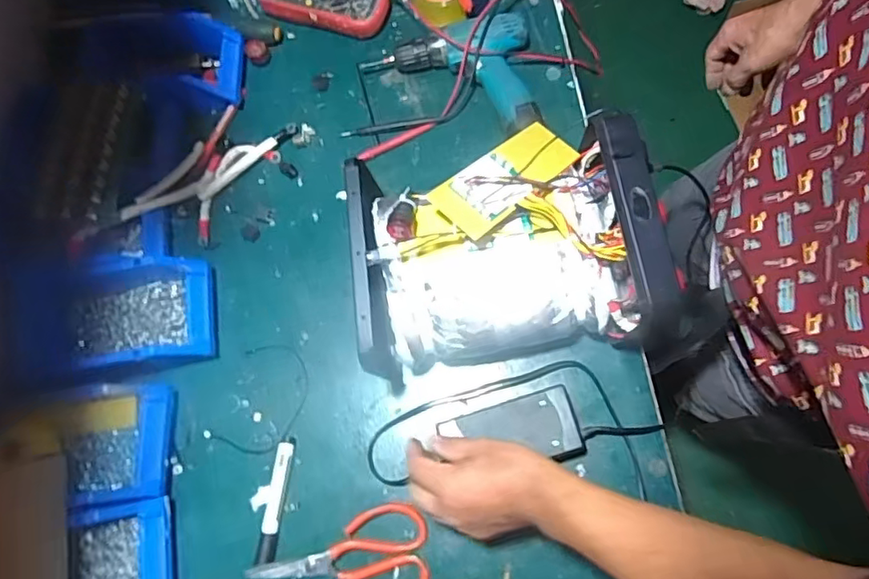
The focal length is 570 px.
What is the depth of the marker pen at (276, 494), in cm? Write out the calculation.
Opposite edges: (280, 441), (257, 566)
Physical size across the line of sight ≈ 13.7 cm
Apparent size = √((280 − 257)² + (566 − 441)²) = 127 px
Distance = focal length × physical size / apparent size = 570 × 13.7 / 127 = 61.5 cm
